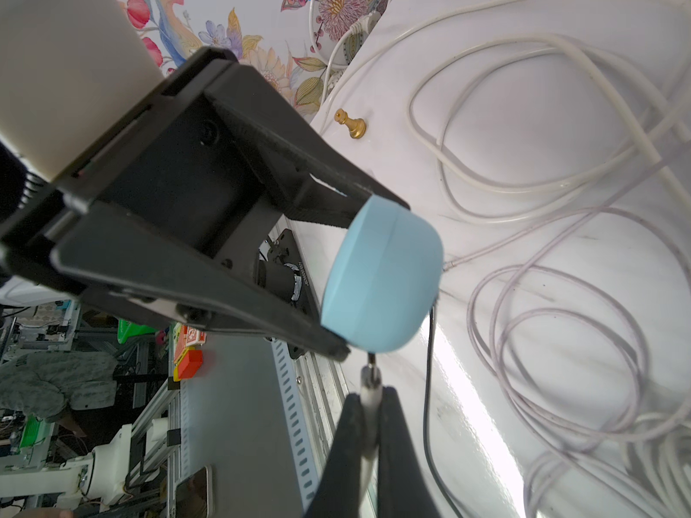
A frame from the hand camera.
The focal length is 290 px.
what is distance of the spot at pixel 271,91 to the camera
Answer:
4.0 in
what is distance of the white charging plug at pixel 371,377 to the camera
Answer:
3.4 in
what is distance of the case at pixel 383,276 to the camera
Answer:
2.8 in
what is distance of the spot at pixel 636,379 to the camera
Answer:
6.9 in
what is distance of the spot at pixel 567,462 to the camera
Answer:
7.7 in
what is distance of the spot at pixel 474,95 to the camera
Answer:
12.0 in
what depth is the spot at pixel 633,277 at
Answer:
7.5 in
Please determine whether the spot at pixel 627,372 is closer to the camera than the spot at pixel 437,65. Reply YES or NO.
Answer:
YES
